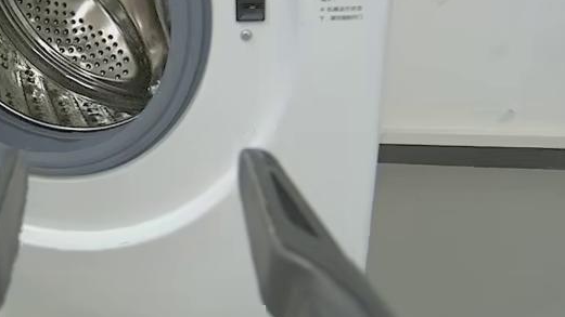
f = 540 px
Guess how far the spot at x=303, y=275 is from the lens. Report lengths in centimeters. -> 8.8 centimeters.
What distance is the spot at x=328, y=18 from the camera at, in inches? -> I'd estimate 16.1 inches.
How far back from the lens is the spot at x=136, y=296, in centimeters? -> Close to 56.7 centimeters.
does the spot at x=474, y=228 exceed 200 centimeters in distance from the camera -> no
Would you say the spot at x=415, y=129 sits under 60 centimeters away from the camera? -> no
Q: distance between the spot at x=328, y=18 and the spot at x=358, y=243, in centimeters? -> About 20.5 centimeters apart.
